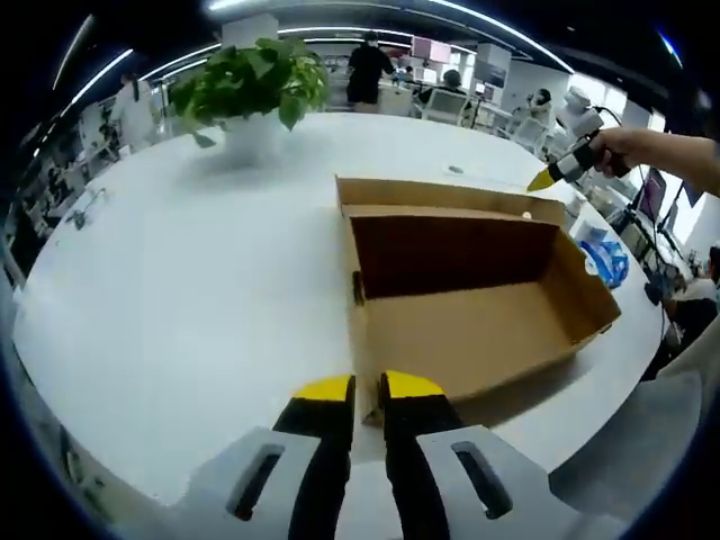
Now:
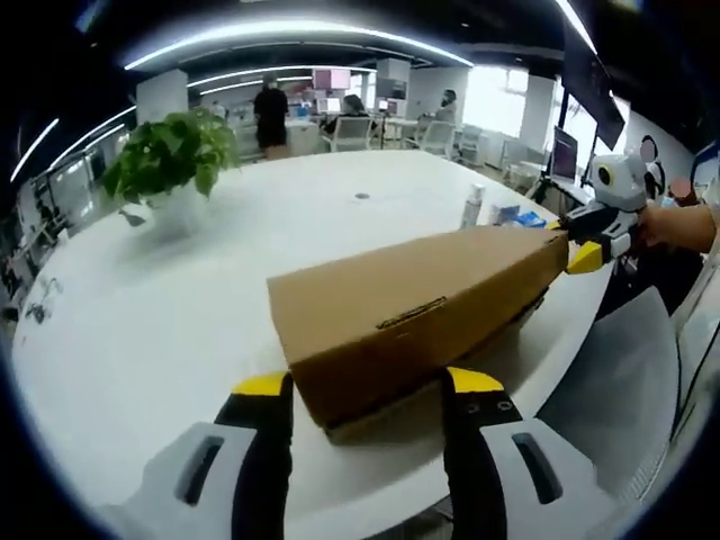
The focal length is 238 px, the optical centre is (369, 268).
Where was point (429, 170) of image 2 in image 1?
[522, 164]
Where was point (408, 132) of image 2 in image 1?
[501, 121]
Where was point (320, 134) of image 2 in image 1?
[412, 101]
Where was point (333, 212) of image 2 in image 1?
[424, 177]
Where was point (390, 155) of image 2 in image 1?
[485, 139]
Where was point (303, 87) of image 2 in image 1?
[399, 53]
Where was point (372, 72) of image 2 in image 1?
[472, 54]
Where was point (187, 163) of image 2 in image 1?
[272, 92]
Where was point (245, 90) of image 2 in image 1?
[339, 46]
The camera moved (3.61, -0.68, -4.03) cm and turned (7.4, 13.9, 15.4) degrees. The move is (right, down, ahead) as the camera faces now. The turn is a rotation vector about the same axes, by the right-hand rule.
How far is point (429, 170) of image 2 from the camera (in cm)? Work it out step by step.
Same point in image 1: (522, 164)
Lens distortion: too large to triangulate
Estimated depth ≈ 90.6 cm
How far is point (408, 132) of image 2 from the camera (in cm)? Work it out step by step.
Same point in image 1: (501, 121)
Lens distortion: too large to triangulate
Estimated depth ≈ 331.1 cm
